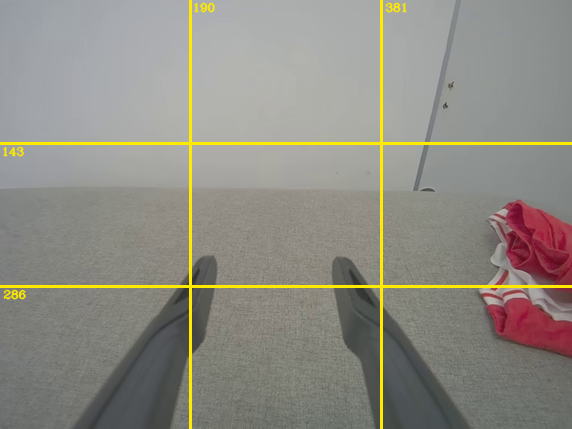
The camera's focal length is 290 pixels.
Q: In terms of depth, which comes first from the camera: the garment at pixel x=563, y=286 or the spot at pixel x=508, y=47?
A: garment at pixel x=563, y=286
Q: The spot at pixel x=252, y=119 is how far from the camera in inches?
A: 23.0
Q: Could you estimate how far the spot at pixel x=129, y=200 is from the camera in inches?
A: 16.2
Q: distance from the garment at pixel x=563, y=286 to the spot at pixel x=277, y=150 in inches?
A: 19.4
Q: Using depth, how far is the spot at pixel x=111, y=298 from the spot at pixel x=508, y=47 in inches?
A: 29.5
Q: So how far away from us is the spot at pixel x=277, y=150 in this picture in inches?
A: 24.2
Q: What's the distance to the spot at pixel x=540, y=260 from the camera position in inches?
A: 9.1
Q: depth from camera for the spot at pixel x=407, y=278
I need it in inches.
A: 10.5
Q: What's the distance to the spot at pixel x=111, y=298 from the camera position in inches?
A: 9.6
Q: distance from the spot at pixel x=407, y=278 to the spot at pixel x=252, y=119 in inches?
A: 17.3
